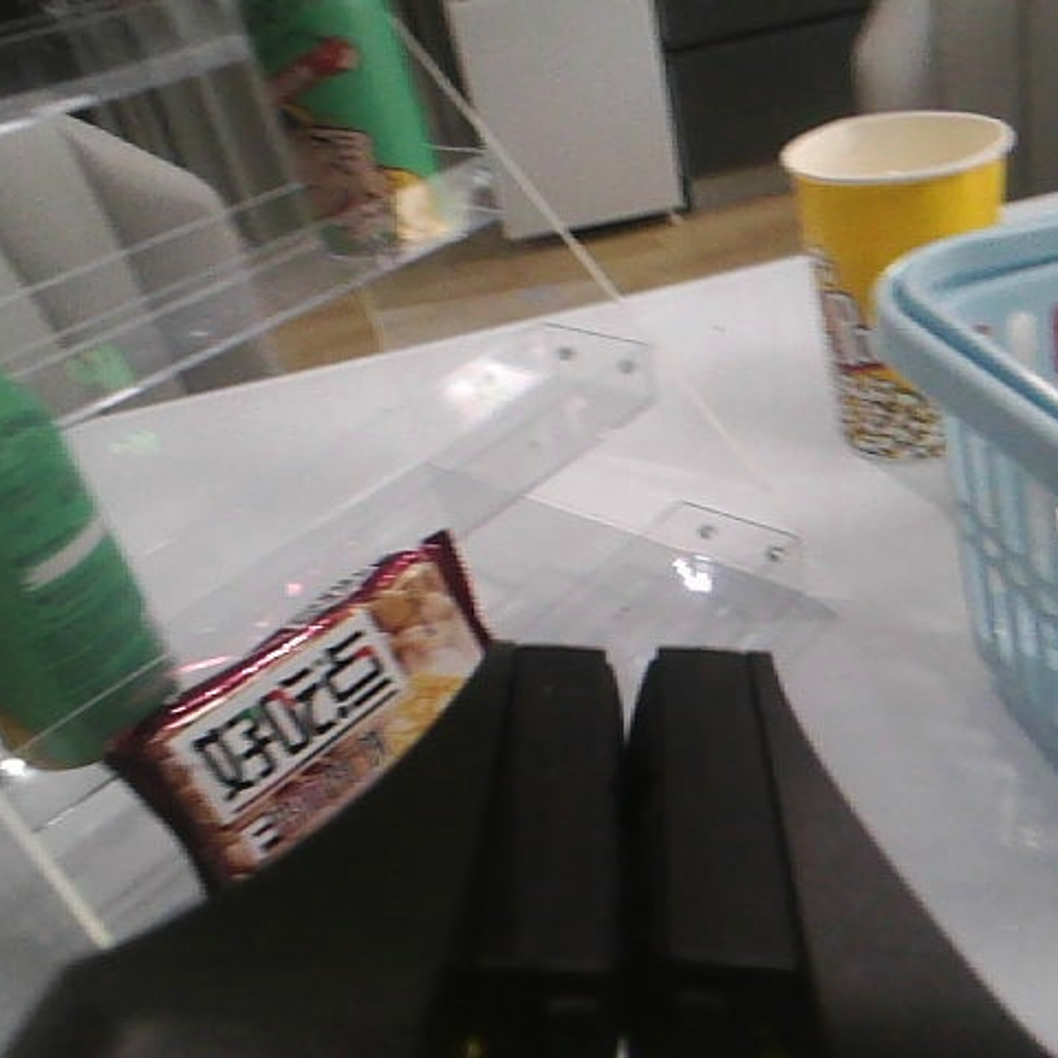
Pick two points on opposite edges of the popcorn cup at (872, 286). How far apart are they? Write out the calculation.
True size ~ 19.5 cm
Edge pixels: (846, 438), (903, 113)
Size in the image = sqrt((903 - 846)**2 + (438 - 113)**2) = 330 px
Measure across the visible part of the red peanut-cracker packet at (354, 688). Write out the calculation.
True size ~ 13.0 cm
Edge pixels: (165, 819), (473, 606)
Size in the image = sqrt((473 - 165)**2 + (819 - 606)**2) = 374 px
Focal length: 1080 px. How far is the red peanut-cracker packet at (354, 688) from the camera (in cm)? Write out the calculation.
Distance from the camera = focal length * true size / size in the image = 1080 * 13.0 / 374 = 37.5 cm
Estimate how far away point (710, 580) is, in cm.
58.2
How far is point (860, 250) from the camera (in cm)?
58.3
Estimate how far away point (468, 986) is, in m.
0.072
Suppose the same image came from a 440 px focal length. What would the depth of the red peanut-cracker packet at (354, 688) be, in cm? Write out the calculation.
Distance from the camera = focal length * true size / size in the image = 440 * 13.0 / 374 = 15.3 cm
